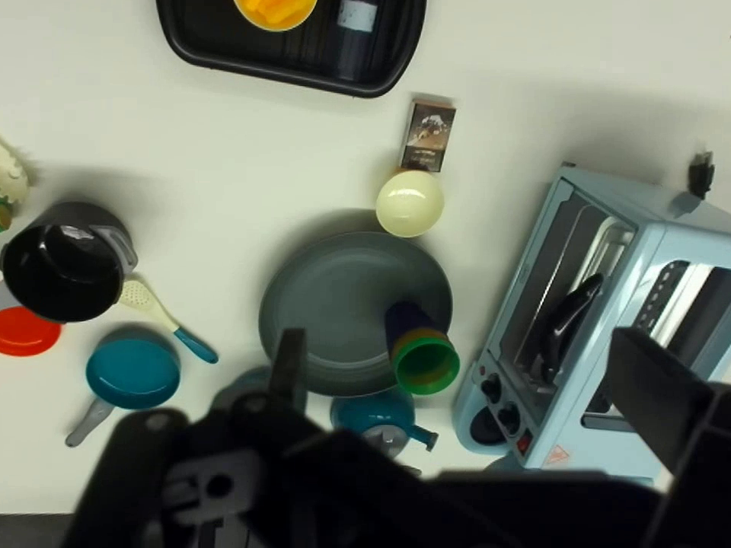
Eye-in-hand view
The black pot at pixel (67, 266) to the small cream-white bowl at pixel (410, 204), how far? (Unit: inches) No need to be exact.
approximately 16 inches
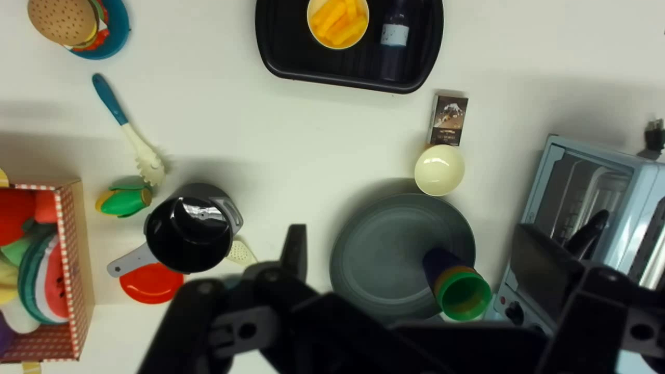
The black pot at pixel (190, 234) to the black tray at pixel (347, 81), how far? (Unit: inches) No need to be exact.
approximately 13 inches
